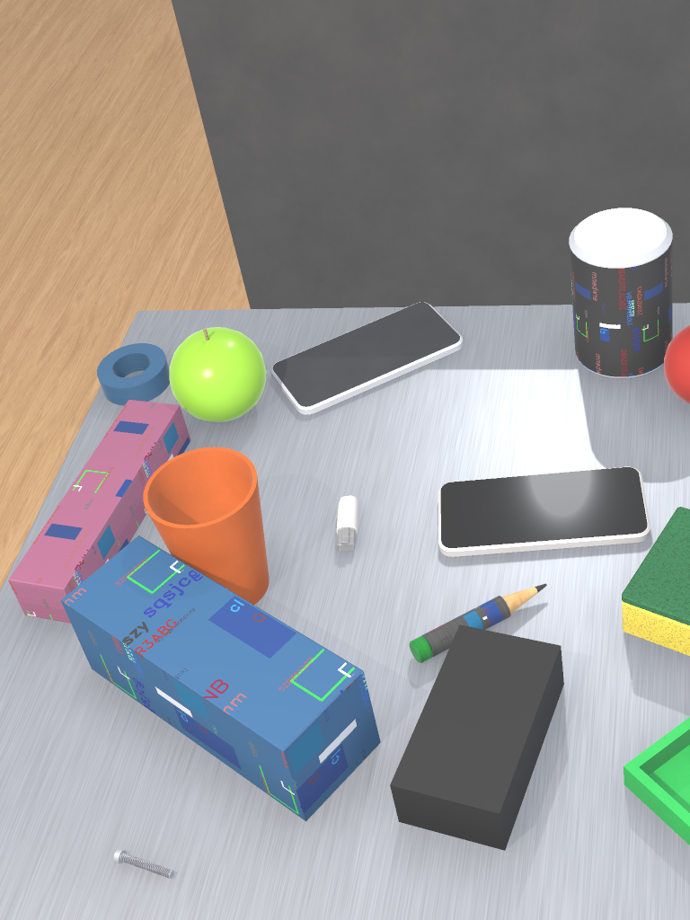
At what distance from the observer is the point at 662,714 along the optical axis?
804mm

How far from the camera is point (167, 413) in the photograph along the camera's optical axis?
1029 mm

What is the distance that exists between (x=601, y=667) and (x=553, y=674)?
0.050m

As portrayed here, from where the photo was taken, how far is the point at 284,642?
0.799 meters

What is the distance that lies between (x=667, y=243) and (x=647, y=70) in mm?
361

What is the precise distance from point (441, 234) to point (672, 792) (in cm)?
79.5

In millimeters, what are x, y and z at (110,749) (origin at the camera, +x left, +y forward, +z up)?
(147, 851, -182)

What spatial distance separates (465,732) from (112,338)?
1716 millimetres

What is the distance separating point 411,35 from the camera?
1.281m

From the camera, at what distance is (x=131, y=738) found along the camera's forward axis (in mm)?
855

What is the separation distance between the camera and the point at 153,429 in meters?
1.019

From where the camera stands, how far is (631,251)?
965mm

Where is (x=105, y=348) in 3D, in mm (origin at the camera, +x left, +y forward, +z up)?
(417, 2360, 195)

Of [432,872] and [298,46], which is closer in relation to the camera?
[432,872]

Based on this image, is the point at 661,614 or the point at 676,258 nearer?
the point at 661,614

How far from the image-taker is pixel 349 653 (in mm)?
877

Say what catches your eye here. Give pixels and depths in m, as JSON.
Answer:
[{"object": "cup", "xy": [207, 499], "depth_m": 0.923}, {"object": "can", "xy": [622, 291], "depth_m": 0.973}]

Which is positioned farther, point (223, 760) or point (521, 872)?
point (223, 760)
